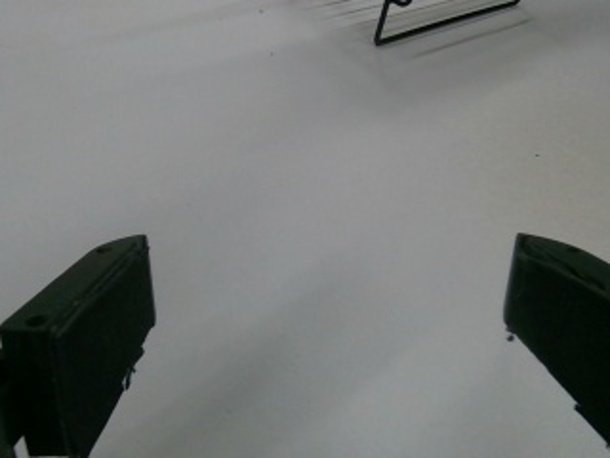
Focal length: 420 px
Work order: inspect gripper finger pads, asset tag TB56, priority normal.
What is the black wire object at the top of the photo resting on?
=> It is resting on a pale, whitish-grey surface.
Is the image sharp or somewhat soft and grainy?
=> Somewhat soft and grainy
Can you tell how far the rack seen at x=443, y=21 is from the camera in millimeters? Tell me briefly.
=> I'd say 359 mm.
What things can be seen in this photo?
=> Two dark gripper fingers, a pale surface and part of a black wire frame are in view.
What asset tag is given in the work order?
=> TB56
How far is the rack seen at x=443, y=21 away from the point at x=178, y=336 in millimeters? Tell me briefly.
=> The distance is about 342 mm.
